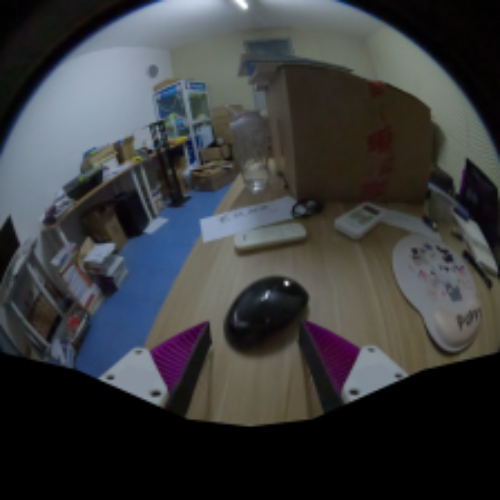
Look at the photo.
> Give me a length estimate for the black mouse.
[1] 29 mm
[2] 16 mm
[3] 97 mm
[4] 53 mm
3
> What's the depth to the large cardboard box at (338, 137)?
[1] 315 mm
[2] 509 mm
1
